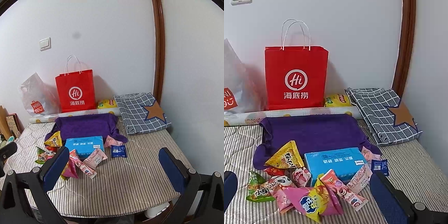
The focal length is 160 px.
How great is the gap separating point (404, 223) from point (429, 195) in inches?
17.97

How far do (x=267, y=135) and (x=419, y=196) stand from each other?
520 millimetres

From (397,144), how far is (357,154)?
0.25 meters

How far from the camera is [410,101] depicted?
80.7 centimetres

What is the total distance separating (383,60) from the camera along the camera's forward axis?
31.21 inches

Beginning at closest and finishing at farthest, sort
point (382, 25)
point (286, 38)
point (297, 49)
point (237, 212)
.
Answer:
point (237, 212) → point (297, 49) → point (286, 38) → point (382, 25)

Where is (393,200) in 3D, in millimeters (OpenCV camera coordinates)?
(36, 49, 76)

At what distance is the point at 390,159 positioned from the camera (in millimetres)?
500

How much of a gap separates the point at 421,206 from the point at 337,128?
20.61 inches

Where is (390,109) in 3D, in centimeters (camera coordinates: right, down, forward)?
(25.6, -1.8, 71.4)

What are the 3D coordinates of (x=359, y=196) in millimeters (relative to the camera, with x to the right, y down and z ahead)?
(60, 188, 321)

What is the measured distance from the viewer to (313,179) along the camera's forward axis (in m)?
0.32

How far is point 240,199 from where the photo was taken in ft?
0.91

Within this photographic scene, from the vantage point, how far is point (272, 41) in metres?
0.57

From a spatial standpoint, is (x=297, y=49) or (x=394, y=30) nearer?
(x=297, y=49)

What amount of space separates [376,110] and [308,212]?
521 millimetres

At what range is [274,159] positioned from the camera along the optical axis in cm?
32.9

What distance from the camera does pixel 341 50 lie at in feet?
2.28

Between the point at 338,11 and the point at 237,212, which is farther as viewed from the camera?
the point at 338,11

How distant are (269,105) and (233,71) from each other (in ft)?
0.68

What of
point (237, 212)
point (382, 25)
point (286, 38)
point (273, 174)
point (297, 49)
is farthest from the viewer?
point (382, 25)

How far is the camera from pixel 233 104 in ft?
1.60

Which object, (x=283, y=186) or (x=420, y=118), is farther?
(x=420, y=118)
